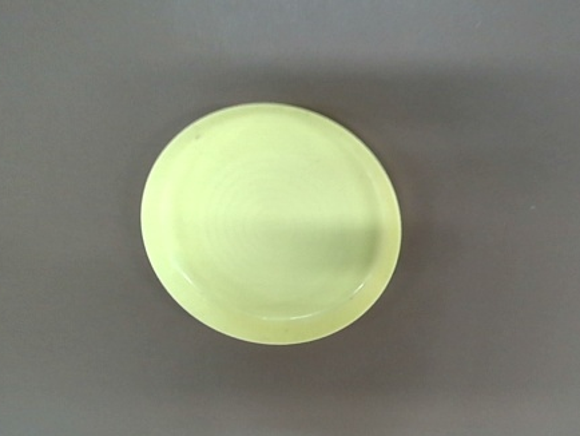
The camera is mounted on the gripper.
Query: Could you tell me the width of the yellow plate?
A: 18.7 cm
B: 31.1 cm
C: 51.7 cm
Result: A
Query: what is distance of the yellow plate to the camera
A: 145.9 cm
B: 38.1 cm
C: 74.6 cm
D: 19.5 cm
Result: B
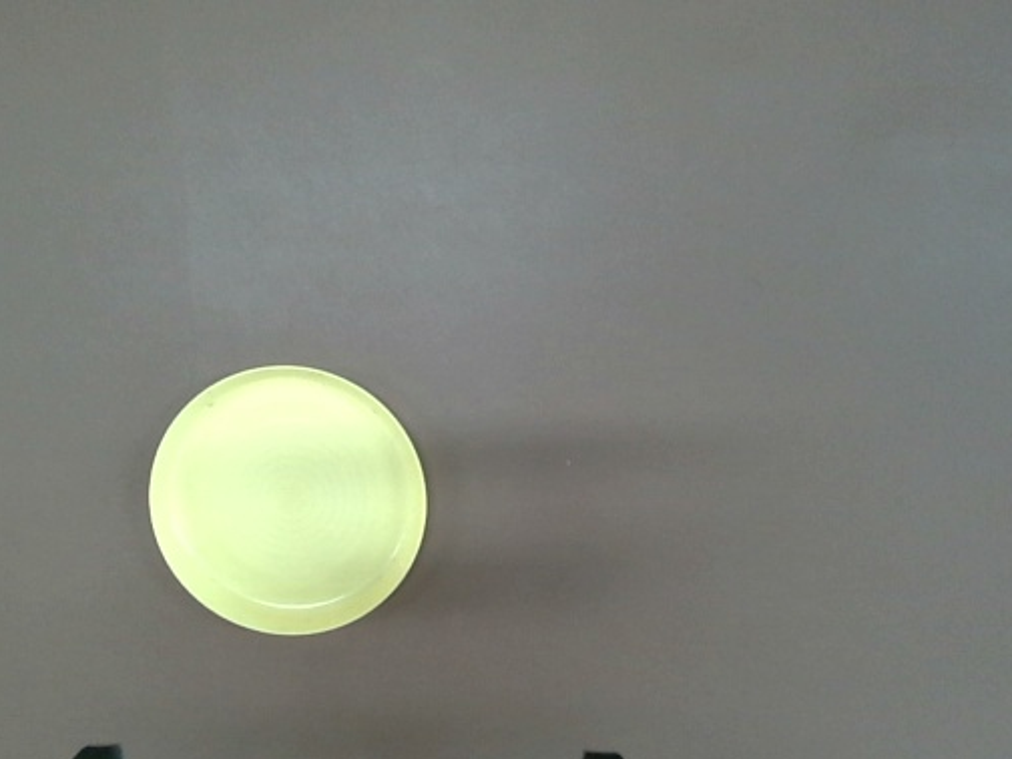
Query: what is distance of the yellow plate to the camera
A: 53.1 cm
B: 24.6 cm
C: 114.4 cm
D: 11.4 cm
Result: A
